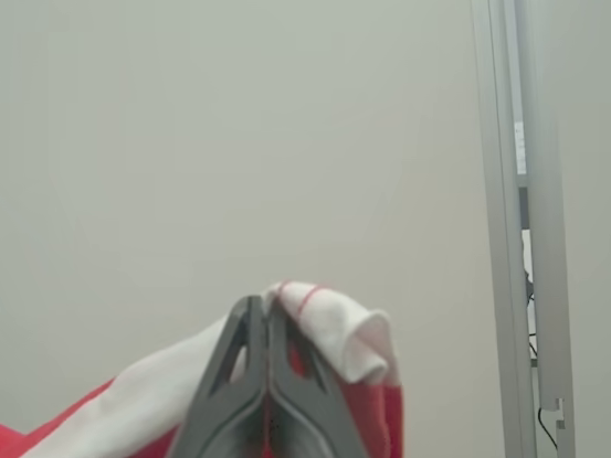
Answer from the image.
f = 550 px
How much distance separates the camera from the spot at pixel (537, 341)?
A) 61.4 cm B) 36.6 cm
A
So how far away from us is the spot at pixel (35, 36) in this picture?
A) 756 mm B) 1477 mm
A
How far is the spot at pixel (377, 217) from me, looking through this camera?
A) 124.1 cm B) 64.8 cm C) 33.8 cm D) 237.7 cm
B
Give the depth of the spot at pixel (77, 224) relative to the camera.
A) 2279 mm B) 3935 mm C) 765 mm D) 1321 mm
C
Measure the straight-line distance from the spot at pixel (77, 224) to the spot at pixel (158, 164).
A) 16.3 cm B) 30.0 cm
A
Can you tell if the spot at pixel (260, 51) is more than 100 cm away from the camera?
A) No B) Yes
A
